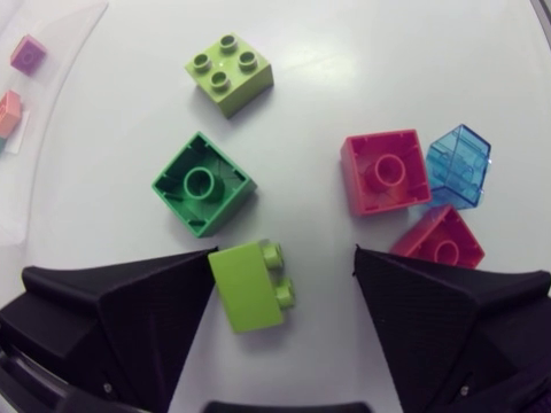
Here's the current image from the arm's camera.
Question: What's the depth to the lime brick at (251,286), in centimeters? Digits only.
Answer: 9.0

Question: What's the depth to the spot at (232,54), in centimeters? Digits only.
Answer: 10.7

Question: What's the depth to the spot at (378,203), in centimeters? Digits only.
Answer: 10.2

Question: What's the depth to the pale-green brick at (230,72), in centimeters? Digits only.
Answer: 10.7

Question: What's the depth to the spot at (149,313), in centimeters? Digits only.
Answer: 5.9

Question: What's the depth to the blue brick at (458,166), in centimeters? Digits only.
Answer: 8.6

